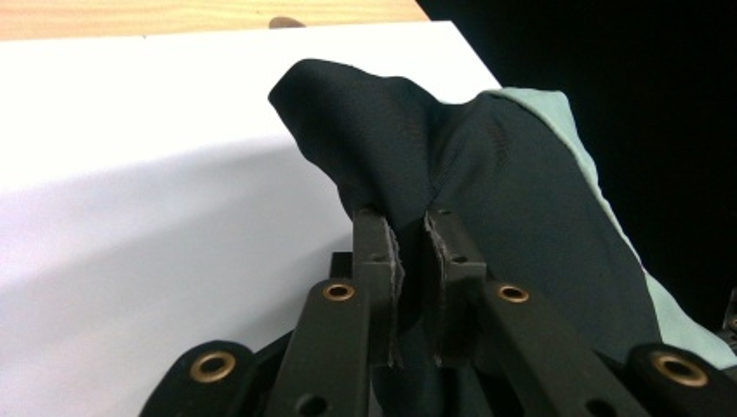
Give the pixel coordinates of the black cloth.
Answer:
[487, 183]

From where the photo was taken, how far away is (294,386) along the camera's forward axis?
0.163ft

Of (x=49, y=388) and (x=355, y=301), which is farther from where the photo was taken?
(x=49, y=388)

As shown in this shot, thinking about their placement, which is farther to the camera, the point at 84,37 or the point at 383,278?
the point at 84,37

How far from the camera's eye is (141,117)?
0.24m

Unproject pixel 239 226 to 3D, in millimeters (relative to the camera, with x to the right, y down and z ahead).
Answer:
(-83, 12, 243)

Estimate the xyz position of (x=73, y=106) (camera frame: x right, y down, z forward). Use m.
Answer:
(-0.179, -0.062, 0.228)

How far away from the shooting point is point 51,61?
0.23 meters

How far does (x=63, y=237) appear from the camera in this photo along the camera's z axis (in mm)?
195

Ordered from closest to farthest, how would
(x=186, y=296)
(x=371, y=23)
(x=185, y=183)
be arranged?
(x=186, y=296)
(x=185, y=183)
(x=371, y=23)

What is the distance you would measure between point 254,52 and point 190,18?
0.07m

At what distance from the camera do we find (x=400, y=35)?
0.45 metres

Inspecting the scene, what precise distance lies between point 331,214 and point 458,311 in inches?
8.24

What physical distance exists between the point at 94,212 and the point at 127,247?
0.03 metres

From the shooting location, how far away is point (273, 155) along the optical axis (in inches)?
11.08

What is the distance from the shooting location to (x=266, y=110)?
29.8 cm

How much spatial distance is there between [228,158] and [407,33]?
12.03 inches

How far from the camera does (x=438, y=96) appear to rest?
0.43 metres
